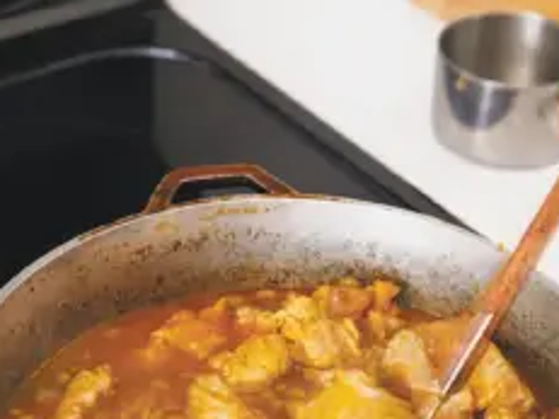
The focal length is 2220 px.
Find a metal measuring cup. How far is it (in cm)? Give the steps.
Position in the image: (504, 88)
Endpoints: (497, 165), (511, 13)
Size in pixels = sqrt((511 - 497)^2 + (165 - 13)^2) = 153 px
Physical size: about 8.2 cm
Distance from the camera = focal length * physical size / size in pixels = 2220 * 8.2 / 153 = 119.0 cm
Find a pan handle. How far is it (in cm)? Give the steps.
Position in the image: (219, 180)
Endpoints: (153, 190), (294, 190)
Size in pixels = 294 - 153 = 141 px
Physical size: about 6.8 cm
Distance from the camera = focal length * physical size / size in pixels = 2220 * 6.8 / 141 = 107.1 cm
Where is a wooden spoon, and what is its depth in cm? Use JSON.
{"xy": [485, 320], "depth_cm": 96.5}
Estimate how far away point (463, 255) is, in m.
1.054
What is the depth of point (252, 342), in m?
1.049
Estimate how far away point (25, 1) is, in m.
1.236
